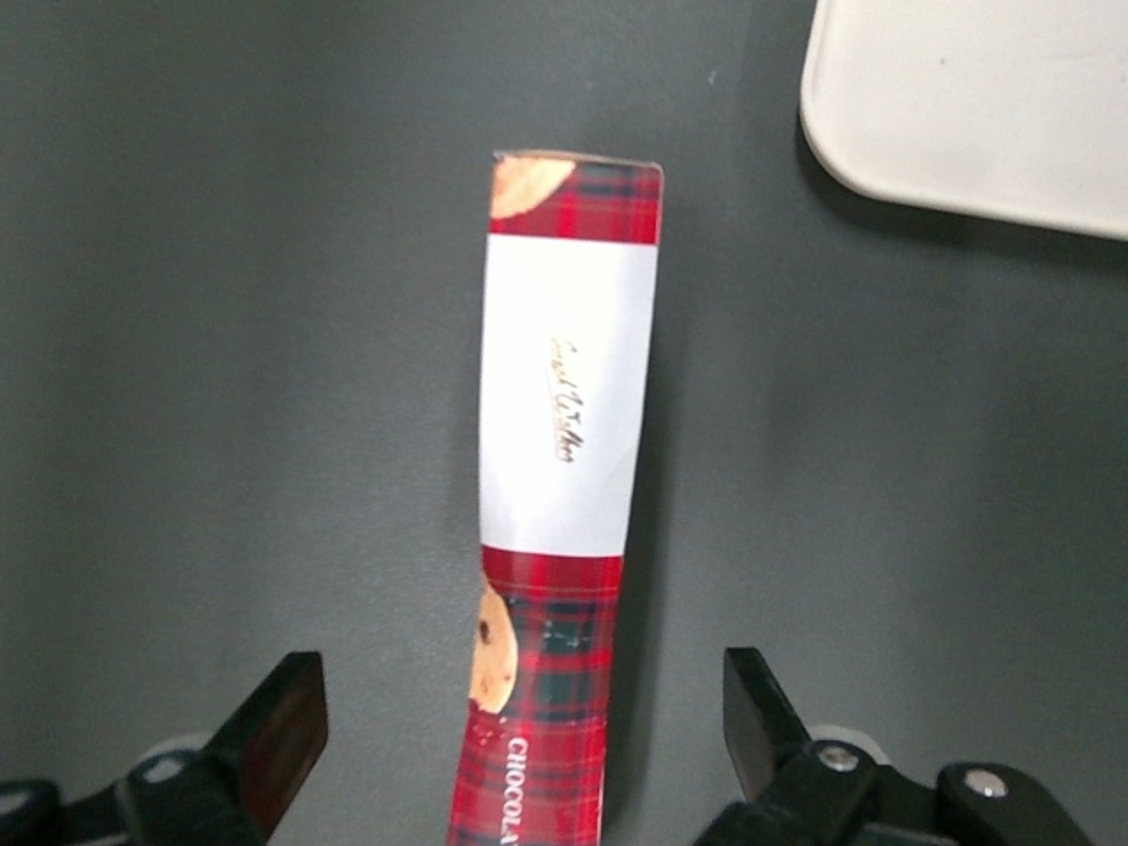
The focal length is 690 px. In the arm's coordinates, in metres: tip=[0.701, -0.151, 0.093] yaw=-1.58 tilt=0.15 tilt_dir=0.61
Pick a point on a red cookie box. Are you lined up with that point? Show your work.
Red cookie box: at (561, 476)
Going straight down, the gripper lands at: (518, 651)
Error right in the picture ≈ 0.012 m
Error up in the picture ≈ 0.042 m
Picture right, in the arm's axes = (cos(yaw), sin(yaw)) = (cos(-1.58), sin(-1.58)) = (-0.009, -1.000)
Picture up, in the arm's axes = (-sin(yaw), cos(yaw)) = (1.000, -0.009)
Move = error right × picture right + error up × picture up = 0.012 × (-0.009, -1.000) + 0.042 × (1.000, -0.009) = (0.042, -0.012) m
New position = tip + move = (0.701, -0.151) + (0.042, -0.012) = (0.743, -0.163) m
Length of the move = √(0.042² + (-0.012)²) = 0.044 m
Lined up (within 0.02 m)? 0.044 ≥ 0.02, so no
